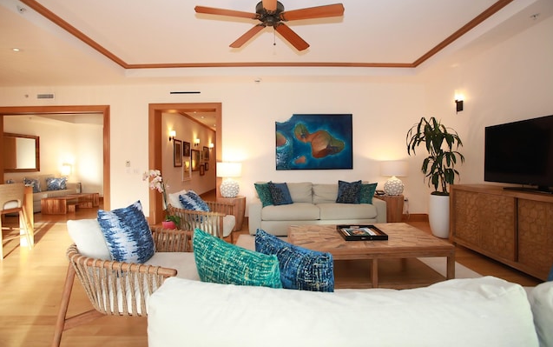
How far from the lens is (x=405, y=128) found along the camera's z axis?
17.2 ft

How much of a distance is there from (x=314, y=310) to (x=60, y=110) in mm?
6317

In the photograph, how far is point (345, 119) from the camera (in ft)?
17.0

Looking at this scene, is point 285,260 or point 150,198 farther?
point 150,198

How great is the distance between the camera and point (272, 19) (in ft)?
8.37

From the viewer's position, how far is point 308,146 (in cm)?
517

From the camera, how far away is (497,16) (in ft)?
9.96

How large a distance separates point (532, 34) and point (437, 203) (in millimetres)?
2312

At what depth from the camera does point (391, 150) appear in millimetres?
5234

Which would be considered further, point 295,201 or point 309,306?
point 295,201

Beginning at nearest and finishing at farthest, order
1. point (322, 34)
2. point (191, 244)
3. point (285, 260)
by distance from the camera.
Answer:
point (285, 260)
point (191, 244)
point (322, 34)

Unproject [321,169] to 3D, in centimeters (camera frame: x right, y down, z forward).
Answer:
(87, -8, 519)

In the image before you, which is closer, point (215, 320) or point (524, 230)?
point (215, 320)

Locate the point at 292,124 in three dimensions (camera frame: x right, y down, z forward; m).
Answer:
(0.30, -0.93, 5.16)

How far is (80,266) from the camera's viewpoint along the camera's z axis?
1514 mm

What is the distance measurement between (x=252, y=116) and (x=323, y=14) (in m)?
2.96

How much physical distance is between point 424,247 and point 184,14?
345 cm

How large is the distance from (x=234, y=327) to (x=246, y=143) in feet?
15.2

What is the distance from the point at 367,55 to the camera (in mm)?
4205

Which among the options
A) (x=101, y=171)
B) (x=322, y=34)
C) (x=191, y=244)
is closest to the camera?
(x=191, y=244)

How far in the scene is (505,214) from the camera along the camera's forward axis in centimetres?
286

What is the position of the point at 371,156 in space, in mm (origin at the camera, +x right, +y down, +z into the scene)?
(1840, -338, 5231)

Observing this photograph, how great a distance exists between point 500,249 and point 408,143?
2.68 meters
